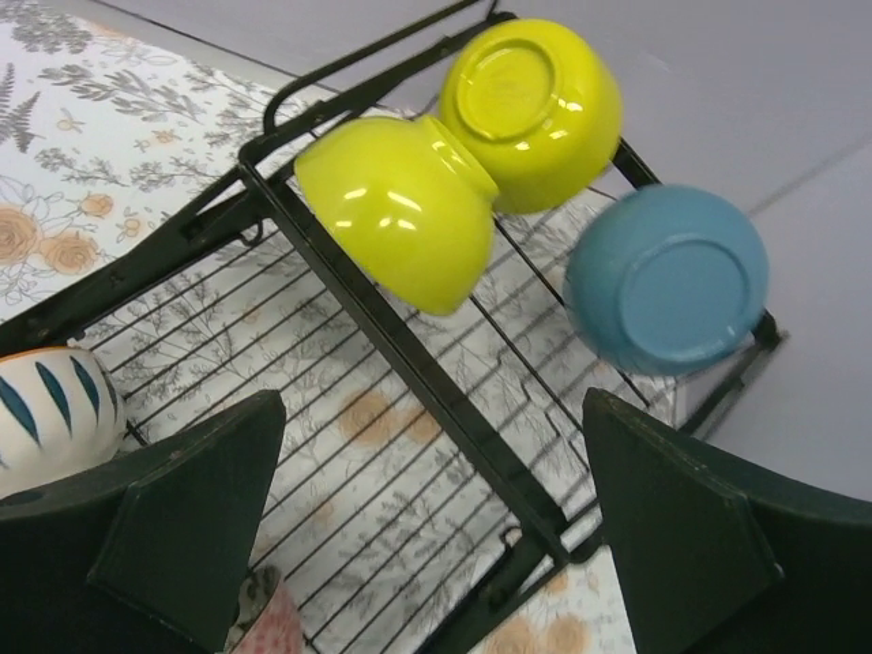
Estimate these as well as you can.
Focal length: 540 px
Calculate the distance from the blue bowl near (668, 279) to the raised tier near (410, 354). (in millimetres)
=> around 143 mm
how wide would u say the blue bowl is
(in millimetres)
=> around 108 mm
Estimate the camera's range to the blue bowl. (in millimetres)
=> around 283 mm
